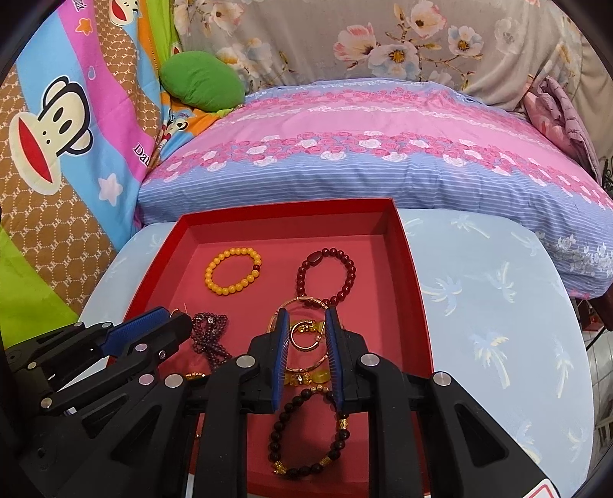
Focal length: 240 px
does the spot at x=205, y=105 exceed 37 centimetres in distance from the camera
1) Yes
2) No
1
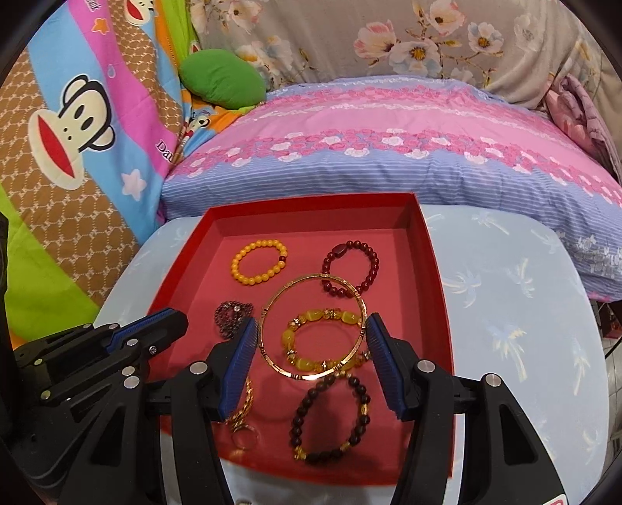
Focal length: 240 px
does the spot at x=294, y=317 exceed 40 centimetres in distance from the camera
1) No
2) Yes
1
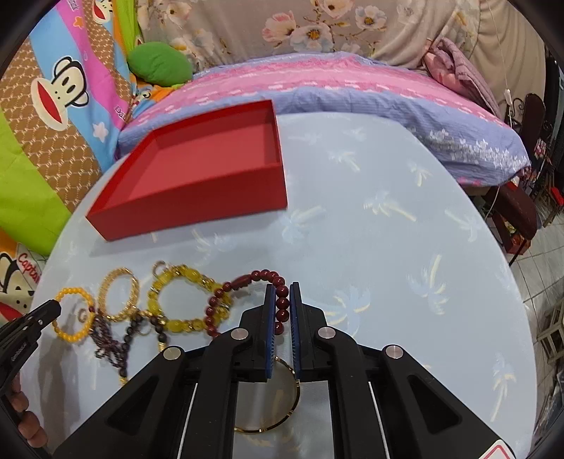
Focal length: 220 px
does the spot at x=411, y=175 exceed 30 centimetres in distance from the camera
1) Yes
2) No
2
